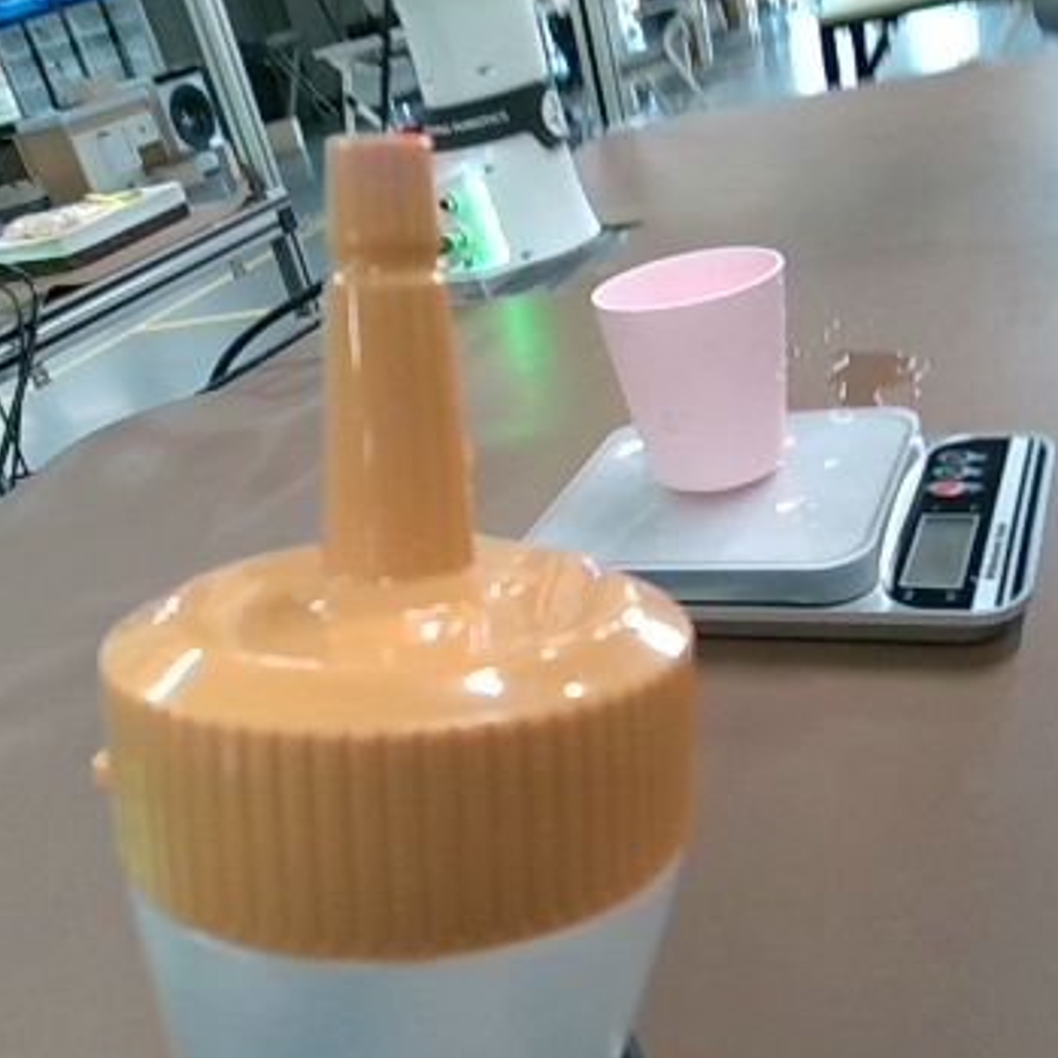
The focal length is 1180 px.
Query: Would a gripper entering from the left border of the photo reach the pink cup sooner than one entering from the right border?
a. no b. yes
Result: a.
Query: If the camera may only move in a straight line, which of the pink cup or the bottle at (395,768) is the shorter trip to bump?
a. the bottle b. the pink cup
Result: a.
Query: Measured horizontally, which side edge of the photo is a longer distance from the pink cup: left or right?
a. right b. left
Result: b.
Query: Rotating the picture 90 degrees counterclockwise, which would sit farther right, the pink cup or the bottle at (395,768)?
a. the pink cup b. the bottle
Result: b.
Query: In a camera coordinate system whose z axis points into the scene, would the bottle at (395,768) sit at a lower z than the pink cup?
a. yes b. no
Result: a.
